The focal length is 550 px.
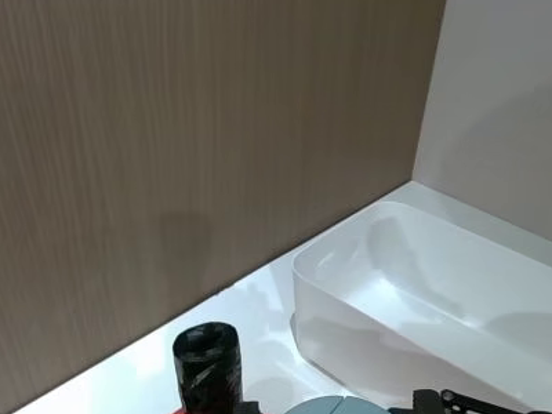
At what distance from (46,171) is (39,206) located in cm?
3.0

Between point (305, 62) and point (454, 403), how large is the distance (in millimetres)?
467

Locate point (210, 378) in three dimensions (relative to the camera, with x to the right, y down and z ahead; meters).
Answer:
(-0.044, 0.117, 0.369)

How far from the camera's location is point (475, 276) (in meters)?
0.61

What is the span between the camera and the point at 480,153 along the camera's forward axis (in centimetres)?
83.2

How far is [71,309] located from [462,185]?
2.047 ft

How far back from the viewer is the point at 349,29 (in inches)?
25.85

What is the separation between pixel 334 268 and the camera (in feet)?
2.03

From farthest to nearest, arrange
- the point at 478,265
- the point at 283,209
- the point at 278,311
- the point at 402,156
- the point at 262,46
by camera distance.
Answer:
the point at 402,156 > the point at 283,209 > the point at 278,311 > the point at 478,265 > the point at 262,46

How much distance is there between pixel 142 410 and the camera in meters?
0.53

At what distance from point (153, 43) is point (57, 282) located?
22.9 centimetres

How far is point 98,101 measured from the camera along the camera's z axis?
46.3 centimetres

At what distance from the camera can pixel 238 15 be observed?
1.738ft

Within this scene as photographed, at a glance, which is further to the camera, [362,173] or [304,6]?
[362,173]

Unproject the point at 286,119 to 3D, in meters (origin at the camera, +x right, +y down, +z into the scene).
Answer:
(0.013, -0.101, 0.640)

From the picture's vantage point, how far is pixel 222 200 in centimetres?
62.0

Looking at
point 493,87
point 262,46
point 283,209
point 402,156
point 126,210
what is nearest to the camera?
point 126,210

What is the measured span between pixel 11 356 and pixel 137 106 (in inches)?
9.88

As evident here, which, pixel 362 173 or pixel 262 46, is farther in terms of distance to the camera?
pixel 362 173

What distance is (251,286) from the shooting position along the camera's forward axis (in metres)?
0.69

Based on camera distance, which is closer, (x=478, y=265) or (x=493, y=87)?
(x=478, y=265)

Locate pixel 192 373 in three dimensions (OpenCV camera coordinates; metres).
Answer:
(-0.056, 0.112, 0.366)

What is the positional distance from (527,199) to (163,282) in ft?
1.81
